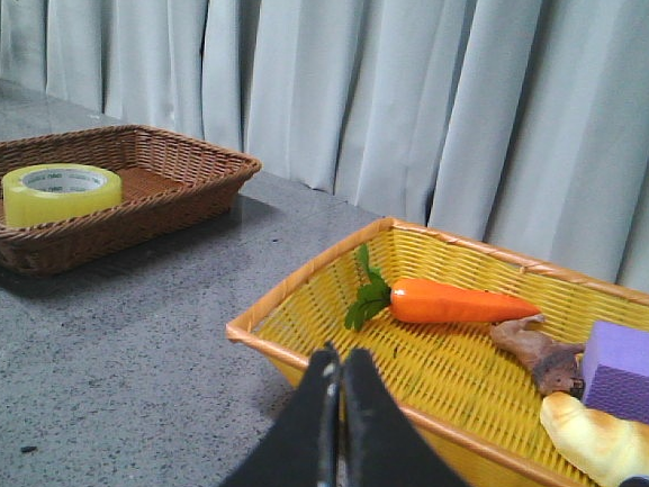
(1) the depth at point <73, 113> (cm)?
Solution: The camera sees point <73, 113> at a depth of 106.4 centimetres.
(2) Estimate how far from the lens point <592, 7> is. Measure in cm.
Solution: From the viewpoint of this photo, point <592, 7> is 58.1 centimetres away.
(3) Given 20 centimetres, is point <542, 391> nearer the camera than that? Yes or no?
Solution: no
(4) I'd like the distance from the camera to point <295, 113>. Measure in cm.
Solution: The camera sees point <295, 113> at a depth of 81.0 centimetres.
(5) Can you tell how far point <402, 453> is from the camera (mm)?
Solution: The depth of point <402, 453> is 75 millimetres.
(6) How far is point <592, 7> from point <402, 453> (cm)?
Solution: The Euclidean distance from point <592, 7> to point <402, 453> measures 64.1 centimetres.
